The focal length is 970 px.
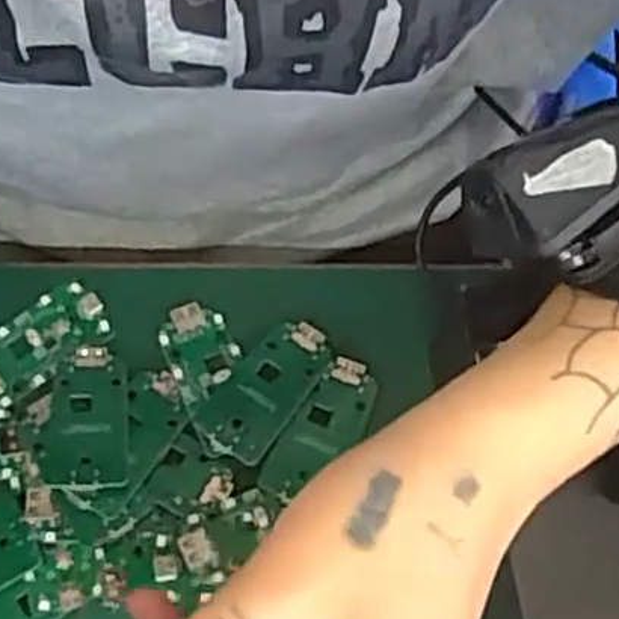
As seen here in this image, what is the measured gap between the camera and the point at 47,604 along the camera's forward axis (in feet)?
1.23

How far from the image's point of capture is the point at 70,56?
290 mm

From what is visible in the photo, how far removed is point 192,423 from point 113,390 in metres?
0.04

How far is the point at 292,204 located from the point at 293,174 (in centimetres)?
2.9

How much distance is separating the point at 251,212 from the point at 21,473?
0.16 meters

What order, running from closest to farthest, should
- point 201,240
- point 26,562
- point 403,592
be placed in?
point 403,592 → point 26,562 → point 201,240

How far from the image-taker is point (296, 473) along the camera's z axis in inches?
15.42

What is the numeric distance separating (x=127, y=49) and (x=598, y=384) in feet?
0.53

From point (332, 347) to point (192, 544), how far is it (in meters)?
0.10

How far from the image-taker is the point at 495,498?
0.25 metres

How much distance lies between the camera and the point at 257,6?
0.26 m

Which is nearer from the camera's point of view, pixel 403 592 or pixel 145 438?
pixel 403 592

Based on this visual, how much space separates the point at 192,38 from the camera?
27.7cm

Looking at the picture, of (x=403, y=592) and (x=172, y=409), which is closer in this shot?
(x=403, y=592)

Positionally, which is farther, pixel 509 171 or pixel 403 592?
pixel 509 171

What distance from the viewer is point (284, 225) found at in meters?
0.50

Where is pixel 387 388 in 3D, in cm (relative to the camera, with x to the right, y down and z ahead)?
(3.2, 3.3, 40.3)

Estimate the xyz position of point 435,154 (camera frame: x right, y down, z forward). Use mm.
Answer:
(64, -79, 501)

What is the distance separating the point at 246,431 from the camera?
0.39m

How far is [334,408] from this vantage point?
0.40 metres

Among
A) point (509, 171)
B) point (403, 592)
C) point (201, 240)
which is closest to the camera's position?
point (403, 592)

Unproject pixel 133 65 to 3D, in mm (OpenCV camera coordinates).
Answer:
(-52, -72, 289)

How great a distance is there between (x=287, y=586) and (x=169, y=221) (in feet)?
0.84
